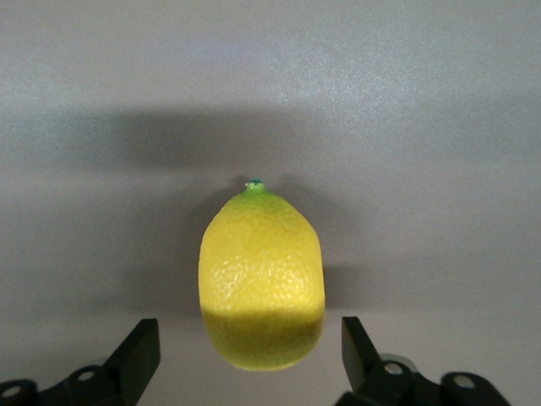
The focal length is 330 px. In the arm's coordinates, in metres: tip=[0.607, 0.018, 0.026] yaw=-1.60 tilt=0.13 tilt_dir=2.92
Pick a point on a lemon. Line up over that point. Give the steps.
Lemon: pixel (262, 292)
Going straight down, the gripper lands at: (251, 323)
Error right in the image ~ 0.008 m
Error up in the image ~ 0.034 m
Image right, in the arm's axes = (cos(yaw), sin(yaw)) = (cos(-1.60), sin(-1.60)) = (-0.029, -1.000)
Image up, in the arm's axes = (-sin(yaw), cos(yaw)) = (1.000, -0.029)
Move = error right * image right + error up * image up = 0.008 * (-0.029, -1.000) + 0.034 * (1.000, -0.029) = (0.034, -0.009) m
Target = tip + move = (0.607, 0.018) + (0.034, -0.009) = (0.641, 0.009) m
Distance to move = sqrt(0.034**2 + (-0.009)**2) = 0.035 m
Already lined up (within 0.02 m)? 0.035 >= 0.02, so no
